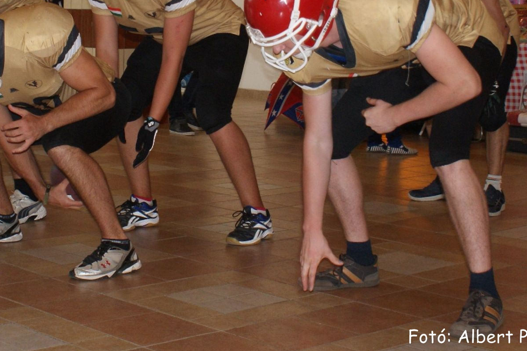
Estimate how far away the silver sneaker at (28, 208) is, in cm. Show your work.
Edge pixels: (12, 208), (45, 208)
True size parallel to the image plane ~ 18.6 cm
Size in the image = 45 - 12 = 33 px
Focal length ~ 910 px
Depth = focal length * true size / size in the image = 910 * 18.6 / 33 = 512.9 cm
